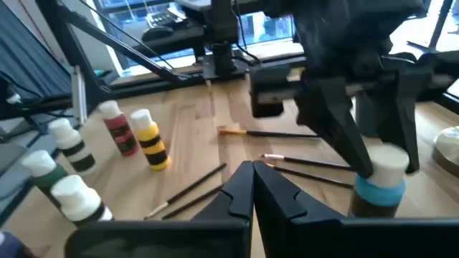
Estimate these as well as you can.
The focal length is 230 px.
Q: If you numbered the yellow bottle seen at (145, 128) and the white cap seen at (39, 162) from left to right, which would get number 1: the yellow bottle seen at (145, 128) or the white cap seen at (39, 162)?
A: the white cap
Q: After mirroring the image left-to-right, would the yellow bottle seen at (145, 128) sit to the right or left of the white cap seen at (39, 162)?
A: left
